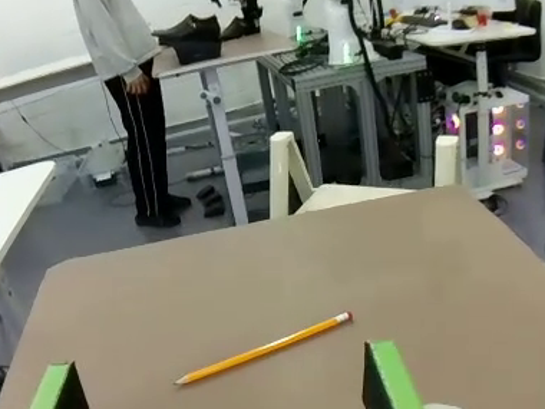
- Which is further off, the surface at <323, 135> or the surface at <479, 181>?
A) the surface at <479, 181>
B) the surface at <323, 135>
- B
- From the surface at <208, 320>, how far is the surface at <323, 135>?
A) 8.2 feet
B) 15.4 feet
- A
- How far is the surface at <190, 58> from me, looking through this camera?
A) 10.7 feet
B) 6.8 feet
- B
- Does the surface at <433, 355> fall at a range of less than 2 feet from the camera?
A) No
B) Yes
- B
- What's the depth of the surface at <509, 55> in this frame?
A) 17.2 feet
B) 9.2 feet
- B
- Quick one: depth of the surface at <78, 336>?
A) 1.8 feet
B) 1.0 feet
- A
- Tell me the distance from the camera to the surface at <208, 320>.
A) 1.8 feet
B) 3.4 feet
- A
